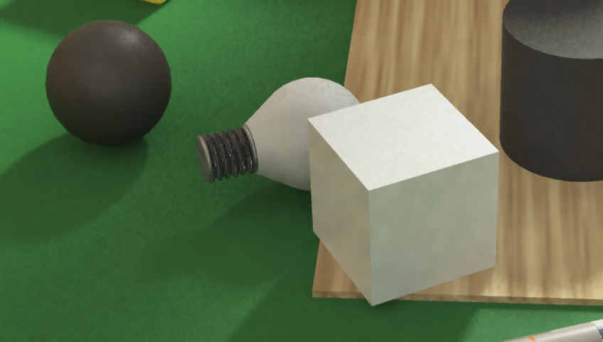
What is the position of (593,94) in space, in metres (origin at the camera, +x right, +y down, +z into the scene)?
(0.096, -0.025, 0.549)

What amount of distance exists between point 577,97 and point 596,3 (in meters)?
0.040

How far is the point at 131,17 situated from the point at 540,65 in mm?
202

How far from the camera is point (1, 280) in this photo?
54.3 centimetres

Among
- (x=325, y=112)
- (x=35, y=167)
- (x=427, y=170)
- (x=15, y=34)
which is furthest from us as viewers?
(x=15, y=34)

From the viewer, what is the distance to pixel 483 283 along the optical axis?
526 mm

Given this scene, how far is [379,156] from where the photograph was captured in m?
0.509

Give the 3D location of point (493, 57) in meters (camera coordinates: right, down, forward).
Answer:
(0.074, -0.043, 0.639)

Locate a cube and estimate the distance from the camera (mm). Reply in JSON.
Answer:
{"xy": [403, 192], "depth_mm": 500}

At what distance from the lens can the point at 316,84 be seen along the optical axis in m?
0.556

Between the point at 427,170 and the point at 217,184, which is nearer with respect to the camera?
the point at 427,170

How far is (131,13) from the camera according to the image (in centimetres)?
68.6

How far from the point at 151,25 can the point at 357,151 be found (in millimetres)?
190

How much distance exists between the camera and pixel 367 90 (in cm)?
62.3

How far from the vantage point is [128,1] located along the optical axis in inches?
27.33

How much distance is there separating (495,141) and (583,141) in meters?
0.041

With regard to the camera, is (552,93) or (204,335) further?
(552,93)

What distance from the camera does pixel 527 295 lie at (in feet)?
1.707
